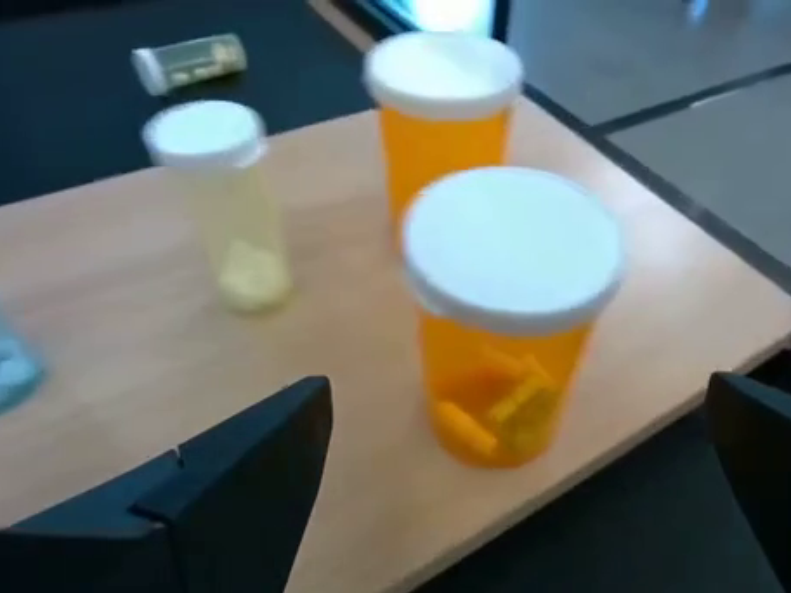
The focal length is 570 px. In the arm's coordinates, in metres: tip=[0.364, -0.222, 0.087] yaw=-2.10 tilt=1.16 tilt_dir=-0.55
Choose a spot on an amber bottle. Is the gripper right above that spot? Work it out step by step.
Amber bottle: pixel (509, 312)
Spot straight below the gripper: (511, 520)
Offset right in the image ≈ -0.005 m
Offset up in the image ≈ 0.007 m
Image right, in the arm's axes = (cos(yaw), sin(yaw)) = (cos(-2.10), sin(-2.10)) = (-0.505, -0.863)
Image up, in the arm's axes = (-sin(yaw), cos(yaw)) = (0.863, -0.505)
Move = offset right × image right + offset up × image up = -0.005 × (-0.505, -0.863) + 0.007 × (0.863, -0.505) = (0.009, 0.001) m
New position = tip + move = (0.364, -0.222) + (0.009, 0.001) = (0.373, -0.221) m
Distance to move = √(0.009² + 0.001²) = 0.009 m
Lined up (within 0.02 m)? 0.009 < 0.02, so yes
